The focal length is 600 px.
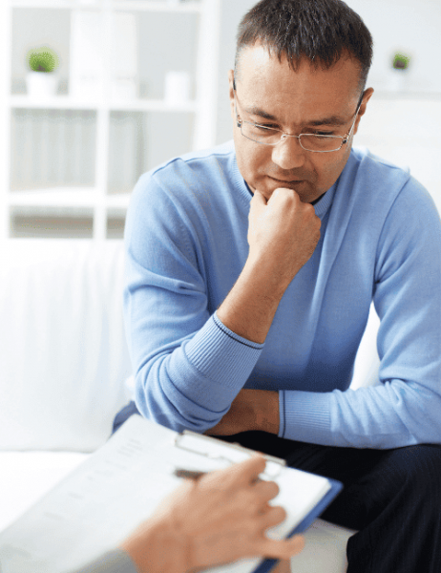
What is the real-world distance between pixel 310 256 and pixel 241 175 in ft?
0.74

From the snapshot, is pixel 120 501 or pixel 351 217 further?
pixel 351 217

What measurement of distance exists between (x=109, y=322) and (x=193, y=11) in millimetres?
2276

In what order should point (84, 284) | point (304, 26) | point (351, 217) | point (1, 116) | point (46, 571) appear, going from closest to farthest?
point (46, 571)
point (304, 26)
point (351, 217)
point (84, 284)
point (1, 116)

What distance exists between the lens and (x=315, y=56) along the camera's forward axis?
3.17 ft

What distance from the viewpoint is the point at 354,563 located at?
102cm

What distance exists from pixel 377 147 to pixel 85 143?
5.24 feet

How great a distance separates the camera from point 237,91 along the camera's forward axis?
1056 millimetres

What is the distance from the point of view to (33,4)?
292cm

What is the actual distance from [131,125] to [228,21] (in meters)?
0.80

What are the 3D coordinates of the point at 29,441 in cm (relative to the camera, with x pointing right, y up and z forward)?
(-43, -35, 135)

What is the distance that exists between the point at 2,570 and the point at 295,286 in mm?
742

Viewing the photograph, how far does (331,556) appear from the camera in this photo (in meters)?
1.06

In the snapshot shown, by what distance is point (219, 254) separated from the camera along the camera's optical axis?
1146 mm

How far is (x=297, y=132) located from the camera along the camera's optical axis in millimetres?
1012

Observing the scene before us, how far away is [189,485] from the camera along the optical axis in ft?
1.97

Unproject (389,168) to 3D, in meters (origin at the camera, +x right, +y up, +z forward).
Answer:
(0.35, 0.24, 1.24)

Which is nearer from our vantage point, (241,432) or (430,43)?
(241,432)

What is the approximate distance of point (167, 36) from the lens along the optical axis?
332cm

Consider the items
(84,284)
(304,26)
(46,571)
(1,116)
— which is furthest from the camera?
(1,116)

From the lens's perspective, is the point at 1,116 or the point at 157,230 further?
the point at 1,116

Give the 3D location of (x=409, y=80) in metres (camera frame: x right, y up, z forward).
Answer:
(1.09, 1.19, 3.48)

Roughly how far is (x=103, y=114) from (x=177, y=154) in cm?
52
